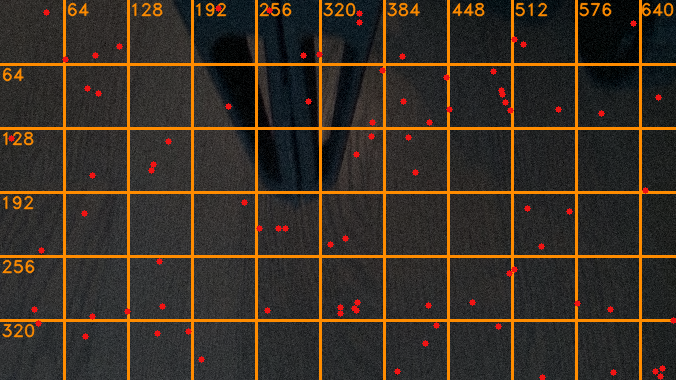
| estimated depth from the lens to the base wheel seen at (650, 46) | 42.1 cm. |
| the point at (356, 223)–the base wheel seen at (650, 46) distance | 31.7 cm. |
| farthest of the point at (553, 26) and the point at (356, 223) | The point at (553, 26). |
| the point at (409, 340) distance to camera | 42.1 cm. |
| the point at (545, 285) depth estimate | 44.2 cm. |
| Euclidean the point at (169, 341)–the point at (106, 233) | 12.0 cm. |
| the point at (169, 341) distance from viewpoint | 41.2 cm. |
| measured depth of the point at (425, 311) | 43.0 cm. |
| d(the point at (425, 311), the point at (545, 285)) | 11.7 cm. |
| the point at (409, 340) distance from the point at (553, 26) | 40.3 cm. |
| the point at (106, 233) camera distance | 44.3 cm. |
